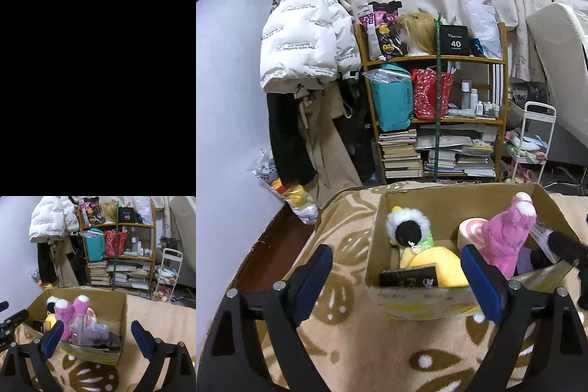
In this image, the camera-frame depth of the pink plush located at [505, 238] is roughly 5.6in.
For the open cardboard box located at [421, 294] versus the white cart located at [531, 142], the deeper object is the white cart.
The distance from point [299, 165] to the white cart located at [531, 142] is 44.8in.
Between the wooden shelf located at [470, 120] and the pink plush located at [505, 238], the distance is 32.7in.
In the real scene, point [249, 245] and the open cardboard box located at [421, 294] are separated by 41.2in, point to point.
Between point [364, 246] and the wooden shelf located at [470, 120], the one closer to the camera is point [364, 246].
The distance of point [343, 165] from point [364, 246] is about 27.8in.
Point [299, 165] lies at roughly 31.3in from the camera.
